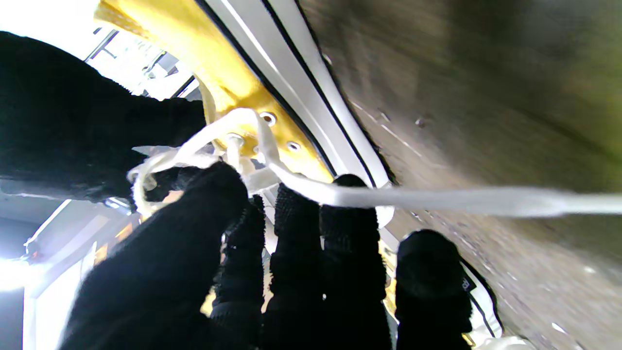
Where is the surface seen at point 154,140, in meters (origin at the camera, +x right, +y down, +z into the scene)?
(-0.115, -0.037, 0.207)

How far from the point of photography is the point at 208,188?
8.7 centimetres

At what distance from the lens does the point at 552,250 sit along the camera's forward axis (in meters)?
0.09

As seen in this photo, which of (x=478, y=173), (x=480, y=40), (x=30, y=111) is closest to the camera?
(x=480, y=40)

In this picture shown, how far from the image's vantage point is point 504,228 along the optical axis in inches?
4.28

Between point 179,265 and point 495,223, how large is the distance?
0.12m

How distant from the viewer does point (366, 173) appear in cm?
17.7

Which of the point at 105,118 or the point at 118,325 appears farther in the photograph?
the point at 105,118

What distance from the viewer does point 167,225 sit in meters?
0.07

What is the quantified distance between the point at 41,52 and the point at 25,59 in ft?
0.03

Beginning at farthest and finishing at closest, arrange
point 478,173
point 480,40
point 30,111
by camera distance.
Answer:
1. point 30,111
2. point 478,173
3. point 480,40

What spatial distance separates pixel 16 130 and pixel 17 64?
0.04m

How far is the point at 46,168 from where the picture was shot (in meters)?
0.16

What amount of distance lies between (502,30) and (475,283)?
0.633 ft

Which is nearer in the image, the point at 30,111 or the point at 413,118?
the point at 413,118

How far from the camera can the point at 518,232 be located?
0.10m

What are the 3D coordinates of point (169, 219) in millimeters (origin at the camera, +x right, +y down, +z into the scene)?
(-38, 9, 77)

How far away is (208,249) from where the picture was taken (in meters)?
0.08

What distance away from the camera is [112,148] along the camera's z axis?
0.19 m

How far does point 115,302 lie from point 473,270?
0.21 metres

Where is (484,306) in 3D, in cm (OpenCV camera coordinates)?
(13.9, 8.9, 20.0)

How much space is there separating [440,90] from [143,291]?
9.8cm

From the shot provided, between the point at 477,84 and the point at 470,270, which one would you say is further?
the point at 470,270
